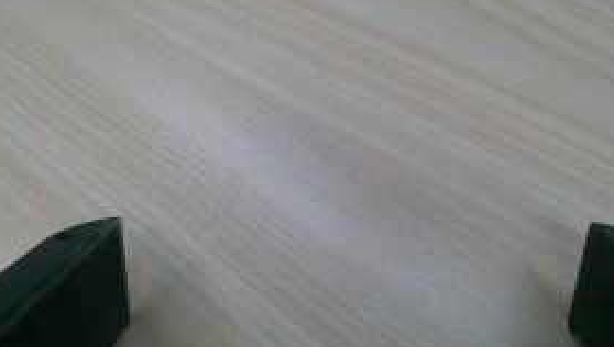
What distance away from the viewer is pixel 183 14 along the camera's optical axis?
144 mm

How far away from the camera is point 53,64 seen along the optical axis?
13.4 cm

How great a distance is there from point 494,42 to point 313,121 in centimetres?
5.9

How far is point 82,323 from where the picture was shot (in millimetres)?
70

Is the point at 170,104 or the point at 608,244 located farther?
the point at 170,104

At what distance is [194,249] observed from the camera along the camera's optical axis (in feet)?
0.350

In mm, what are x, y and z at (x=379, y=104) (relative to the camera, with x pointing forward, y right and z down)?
(128, 19, -18)

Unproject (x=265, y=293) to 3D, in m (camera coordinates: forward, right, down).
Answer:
(0.102, -0.009, 0.026)

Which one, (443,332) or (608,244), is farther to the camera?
(443,332)

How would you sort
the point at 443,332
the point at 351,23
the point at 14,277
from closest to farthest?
the point at 14,277 → the point at 443,332 → the point at 351,23

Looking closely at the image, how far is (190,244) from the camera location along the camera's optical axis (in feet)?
0.352

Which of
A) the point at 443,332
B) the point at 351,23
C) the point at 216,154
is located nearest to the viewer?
the point at 443,332

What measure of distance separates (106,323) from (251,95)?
0.071 metres

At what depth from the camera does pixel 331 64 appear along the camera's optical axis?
0.441ft

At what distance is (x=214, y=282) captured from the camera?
0.337 feet

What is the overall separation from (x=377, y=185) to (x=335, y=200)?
0.036 feet

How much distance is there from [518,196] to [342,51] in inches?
2.40

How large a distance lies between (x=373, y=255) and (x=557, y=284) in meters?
0.040

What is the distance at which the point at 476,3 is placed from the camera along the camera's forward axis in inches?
5.81

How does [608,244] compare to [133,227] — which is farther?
[133,227]

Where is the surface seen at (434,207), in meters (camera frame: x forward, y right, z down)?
(0.112, 0.030, 0.008)

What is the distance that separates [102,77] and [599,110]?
13.3 cm

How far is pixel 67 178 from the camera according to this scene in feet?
0.379
